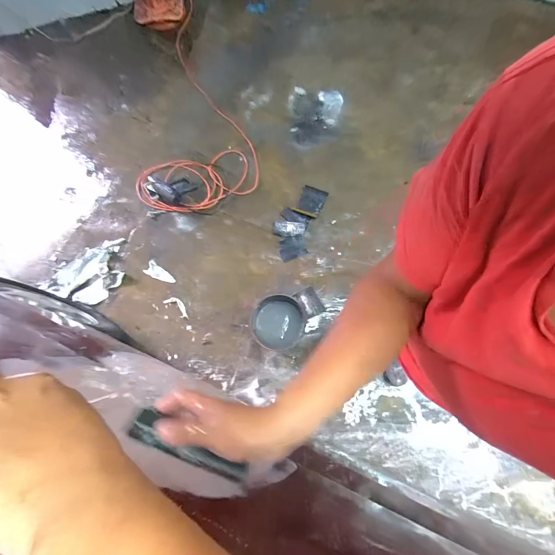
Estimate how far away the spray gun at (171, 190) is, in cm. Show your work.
Opposite edges: (145, 185), (197, 188)
Physical span ≈ 28.8 cm
Apparent span = sqrt((197 - 145)^2 + (188 - 185)^2) = 52 px
Focal length ≈ 290 px
Distance from the camera = focal length * physical span / apparent span = 290 * 28.8 / 52 = 160.6 cm
